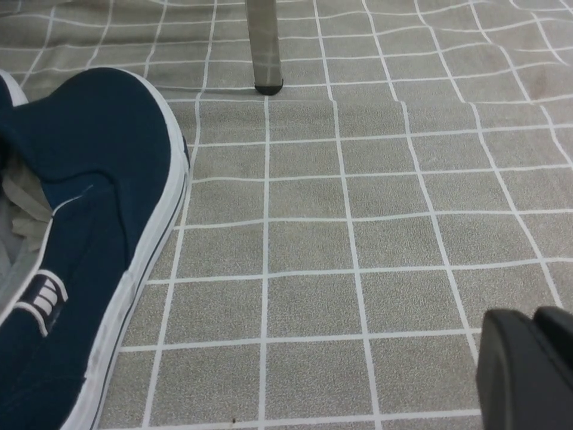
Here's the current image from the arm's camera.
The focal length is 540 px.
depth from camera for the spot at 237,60 Approx. 45.0 centimeters
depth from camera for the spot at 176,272 Approx. 28.8 centimeters
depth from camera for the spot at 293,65 Approx. 44.6 centimeters
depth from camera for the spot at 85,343 Approx. 21.0 centimeters
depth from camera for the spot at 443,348 Approx. 24.5 centimeters
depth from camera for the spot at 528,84 Approx. 40.6 centimeters
